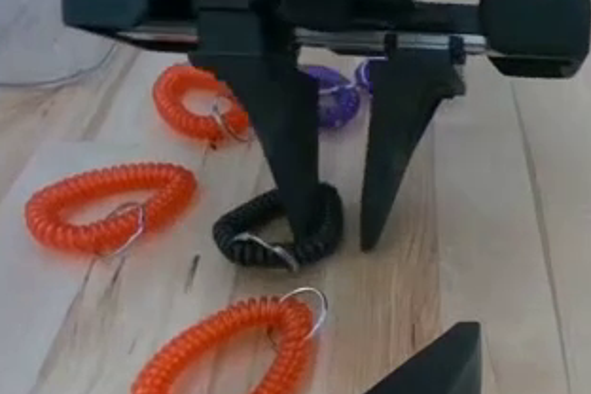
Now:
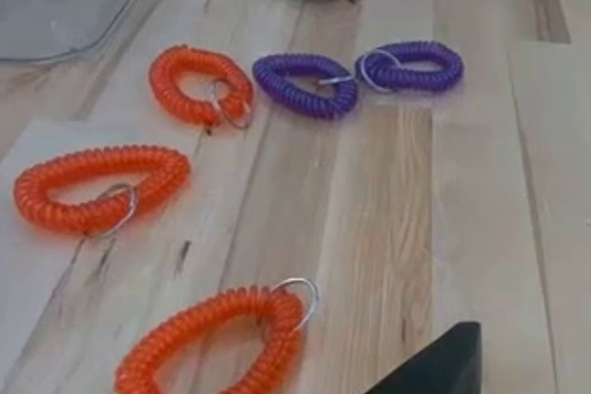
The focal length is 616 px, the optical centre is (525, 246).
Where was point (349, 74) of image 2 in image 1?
[350, 82]
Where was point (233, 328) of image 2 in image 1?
[245, 340]
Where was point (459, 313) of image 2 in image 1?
[466, 314]
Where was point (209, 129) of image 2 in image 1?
[213, 144]
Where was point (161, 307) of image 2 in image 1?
[173, 322]
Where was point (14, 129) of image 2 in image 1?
[23, 153]
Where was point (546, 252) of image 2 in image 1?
[553, 251]
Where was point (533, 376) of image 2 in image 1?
[544, 375]
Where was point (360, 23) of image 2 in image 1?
hidden
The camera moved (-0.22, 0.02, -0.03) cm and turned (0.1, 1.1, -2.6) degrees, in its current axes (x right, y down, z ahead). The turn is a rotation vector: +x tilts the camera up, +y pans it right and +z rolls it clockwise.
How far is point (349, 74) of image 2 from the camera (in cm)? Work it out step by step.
Match in image 1: (350, 82)
Lens distortion: small
Corrected for the turn = (350, 82) rotated by (-0.1, -1.1, 2.6) degrees = (345, 74)
Parallax in x = 345 - 349 = -4 px, too small to triangulate
Depth by eye ~ 32.5 cm
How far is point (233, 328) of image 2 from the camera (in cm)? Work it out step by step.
Match in image 1: (245, 340)
Lens distortion: small
Corrected for the turn = (245, 340) rotated by (-0.1, -1.1, 2.6) degrees = (226, 329)
Parallax in x = 226 - 233 = -7 px, too small to triangulate
Depth by eye ~ 22.0 cm
